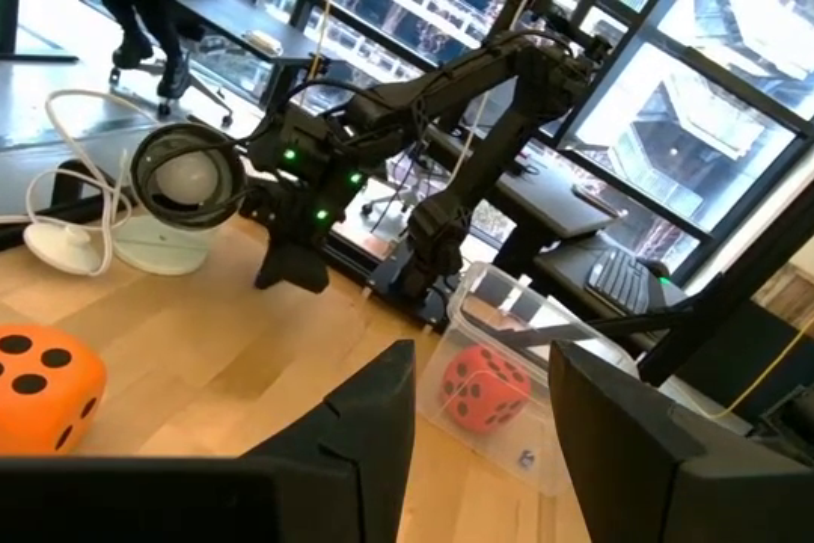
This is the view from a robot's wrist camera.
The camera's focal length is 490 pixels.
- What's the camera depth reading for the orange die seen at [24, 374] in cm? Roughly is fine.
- 31 cm
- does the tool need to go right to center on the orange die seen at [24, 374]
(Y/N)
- N
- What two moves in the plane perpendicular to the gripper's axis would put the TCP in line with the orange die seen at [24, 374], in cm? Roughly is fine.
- left by 27 cm, down by 11 cm
